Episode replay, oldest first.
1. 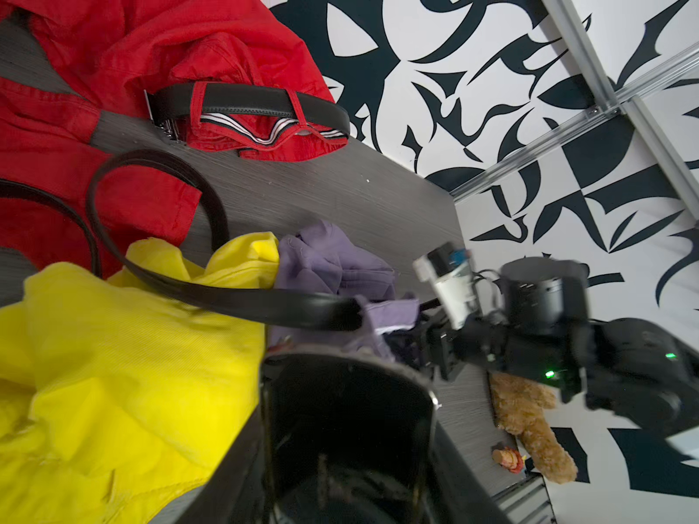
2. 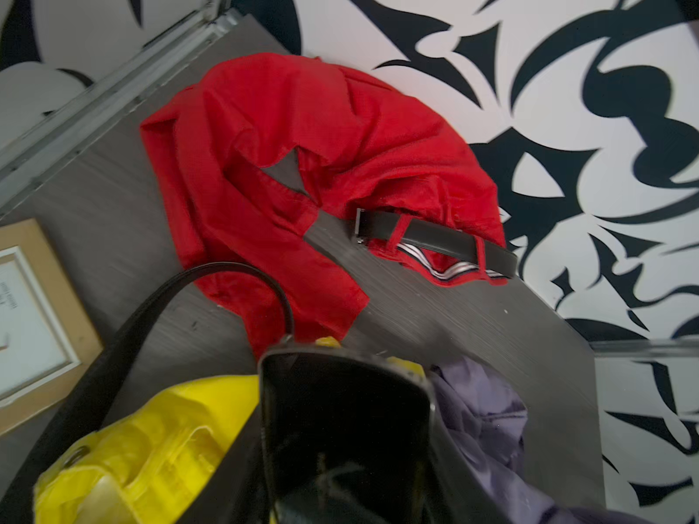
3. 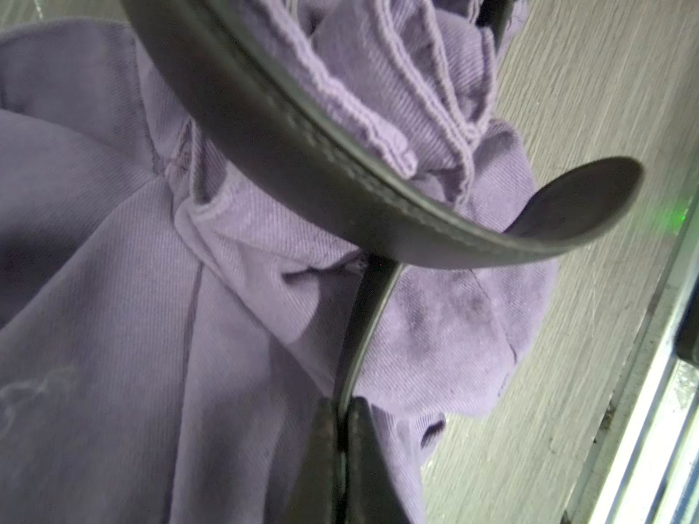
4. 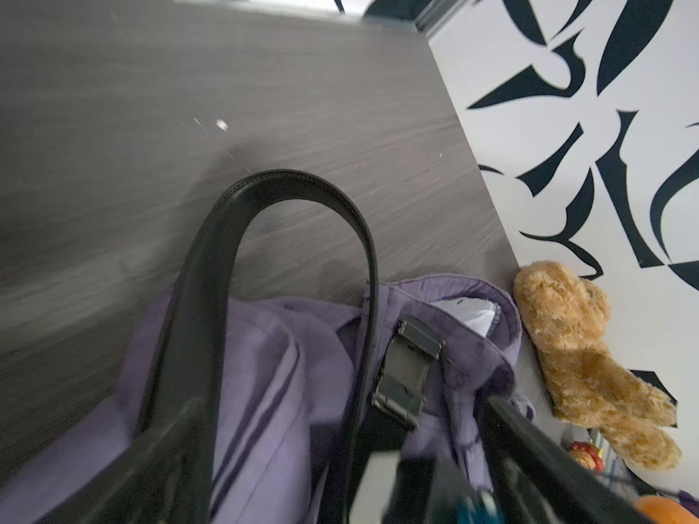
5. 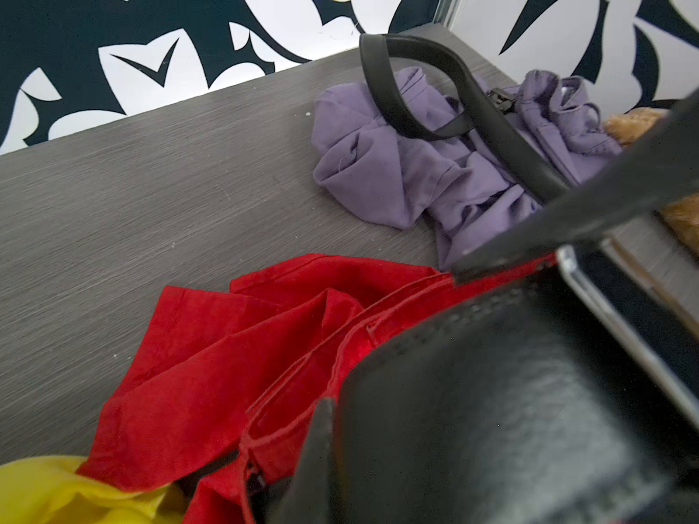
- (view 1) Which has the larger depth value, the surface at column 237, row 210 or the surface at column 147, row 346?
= surface at column 237, row 210
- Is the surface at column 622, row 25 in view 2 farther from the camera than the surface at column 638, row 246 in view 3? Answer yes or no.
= Yes.
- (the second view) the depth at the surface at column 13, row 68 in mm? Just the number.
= 253
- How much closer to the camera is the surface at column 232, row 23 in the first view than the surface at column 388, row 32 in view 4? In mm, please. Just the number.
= 77
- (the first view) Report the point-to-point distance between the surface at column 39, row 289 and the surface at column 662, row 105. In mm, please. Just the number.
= 1058
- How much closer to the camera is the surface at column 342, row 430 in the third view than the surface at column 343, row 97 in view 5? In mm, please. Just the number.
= 278
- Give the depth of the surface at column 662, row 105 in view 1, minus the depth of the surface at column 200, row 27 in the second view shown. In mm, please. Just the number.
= 242
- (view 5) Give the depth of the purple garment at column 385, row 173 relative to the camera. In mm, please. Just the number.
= 330
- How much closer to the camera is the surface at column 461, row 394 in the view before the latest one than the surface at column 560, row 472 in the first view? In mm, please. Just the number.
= 342
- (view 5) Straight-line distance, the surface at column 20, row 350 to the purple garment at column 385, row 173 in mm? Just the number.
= 381
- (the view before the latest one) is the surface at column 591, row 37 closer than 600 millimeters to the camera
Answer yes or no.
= Yes.
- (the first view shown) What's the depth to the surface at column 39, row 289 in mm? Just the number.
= 169
